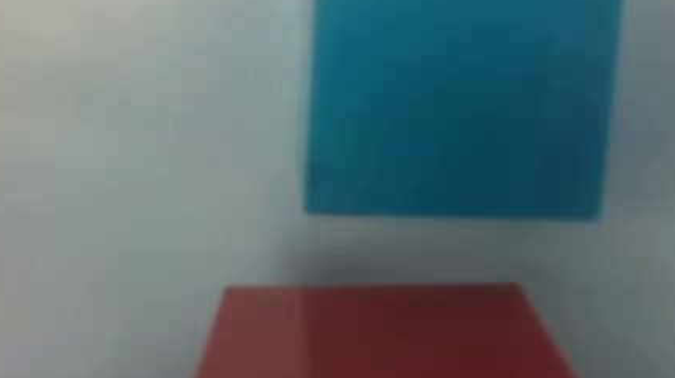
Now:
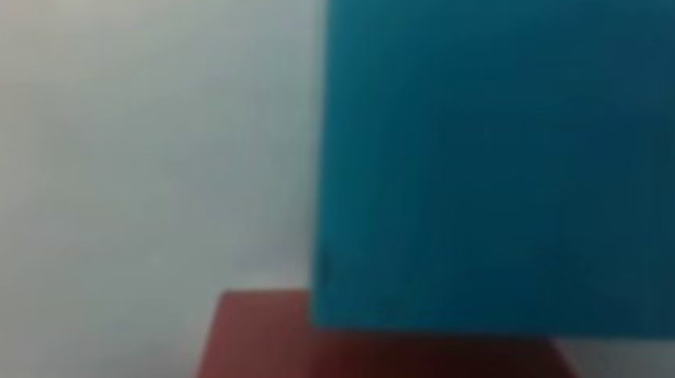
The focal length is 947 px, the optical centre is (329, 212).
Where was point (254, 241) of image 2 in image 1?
[259, 183]
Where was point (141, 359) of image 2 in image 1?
[174, 276]
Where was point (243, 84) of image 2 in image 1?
[248, 62]
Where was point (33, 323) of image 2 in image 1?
[92, 249]
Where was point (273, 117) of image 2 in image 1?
[271, 87]
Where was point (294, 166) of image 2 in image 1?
[287, 124]
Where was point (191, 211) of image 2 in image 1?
[210, 161]
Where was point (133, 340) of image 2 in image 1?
[168, 261]
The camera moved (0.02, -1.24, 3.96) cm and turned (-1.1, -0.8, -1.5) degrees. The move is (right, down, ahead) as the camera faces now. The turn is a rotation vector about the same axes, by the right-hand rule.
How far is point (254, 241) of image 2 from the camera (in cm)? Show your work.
Same point in image 1: (259, 183)
Lens distortion: small
Without the rotation = (259, 183) rotated by (1.1, 0.8, 1.5) degrees = (273, 163)
Shift in y = 163 - 241 = -78 px
Pixels from centre = 163 - 212 = -49 px
Depth = (focal length * move down - pixels from centre * move ahead) / shift = (947 * (-1.24) - (-49) * 3.96) / (-78) = (-1174.28 - (-194.04)) / (-78) = -980.24 / (-78) = 12.6 cm
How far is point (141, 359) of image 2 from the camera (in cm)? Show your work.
Same point in image 1: (174, 276)
Lens distortion: small
Without the rotation = (174, 276) rotated by (1.1, 0.8, 1.5) degrees = (186, 254)
Shift in y = 254 - 359 = -105 px
Pixels from centre = 254 - 212 = 42 px
Depth = (focal length * move down - pixels from centre * move ahead) / shift = (947 * (-1.24) - 42 * 3.96) / (-105) = (-1174.28 - 166.32) / (-105) = -1340.6 / (-105) = 12.8 cm
